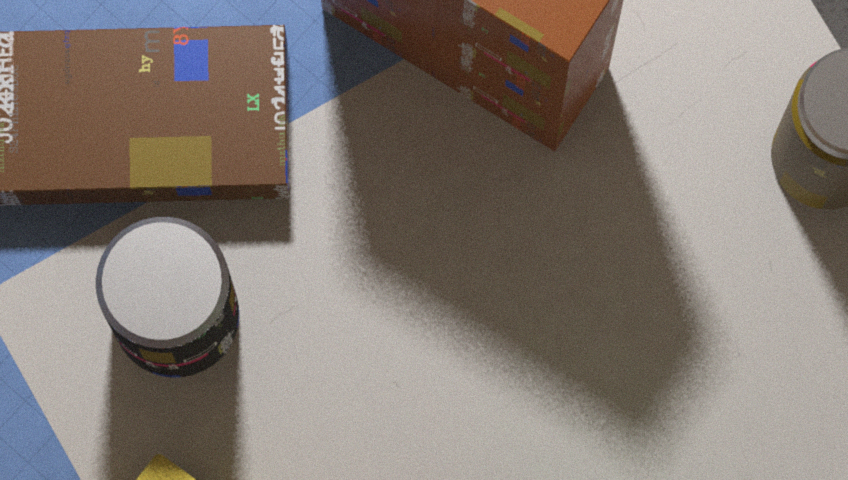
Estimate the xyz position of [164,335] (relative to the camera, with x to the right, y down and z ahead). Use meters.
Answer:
(-0.143, 0.053, 1.818)

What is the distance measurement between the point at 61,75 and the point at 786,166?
42.3cm

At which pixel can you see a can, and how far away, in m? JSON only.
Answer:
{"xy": [168, 296], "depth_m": 1.823}

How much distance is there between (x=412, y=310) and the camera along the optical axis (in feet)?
6.341

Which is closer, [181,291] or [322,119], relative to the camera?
[181,291]

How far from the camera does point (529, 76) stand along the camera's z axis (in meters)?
1.824

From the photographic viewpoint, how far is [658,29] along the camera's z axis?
1967mm

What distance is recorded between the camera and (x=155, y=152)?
191.3 centimetres

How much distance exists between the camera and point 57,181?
6.266 ft

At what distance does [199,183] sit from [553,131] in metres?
0.207

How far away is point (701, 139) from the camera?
1.953 m

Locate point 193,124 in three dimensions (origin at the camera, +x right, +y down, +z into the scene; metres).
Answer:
(-0.134, -0.067, 1.917)

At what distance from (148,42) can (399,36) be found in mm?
147

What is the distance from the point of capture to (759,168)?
1.950 metres

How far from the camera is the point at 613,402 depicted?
1922 millimetres

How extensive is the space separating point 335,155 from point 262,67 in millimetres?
71
